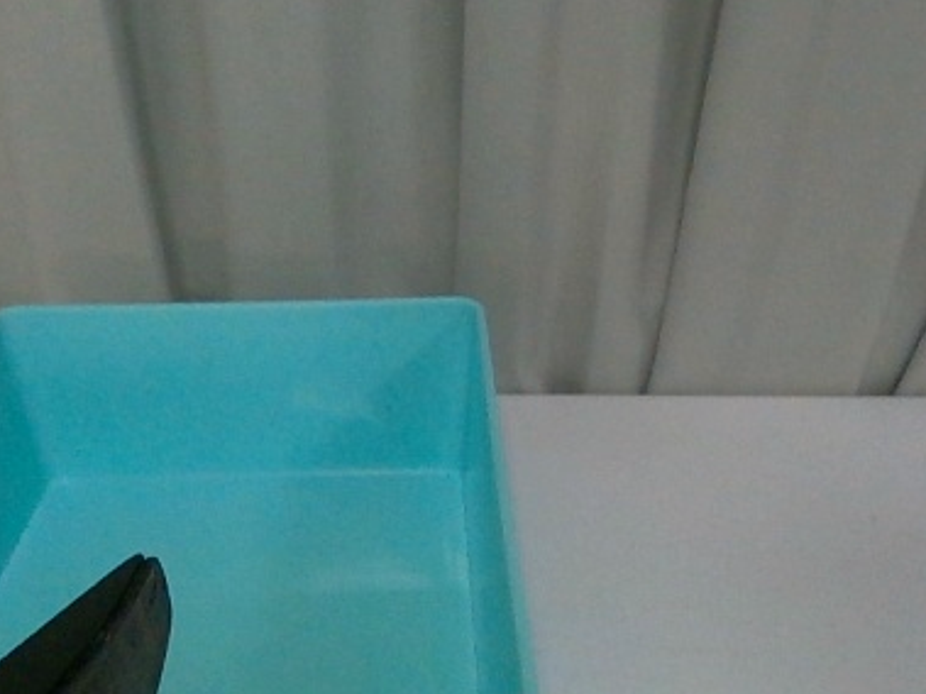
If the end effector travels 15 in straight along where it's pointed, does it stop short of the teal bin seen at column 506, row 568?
nope
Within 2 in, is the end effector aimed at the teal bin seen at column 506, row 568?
nope
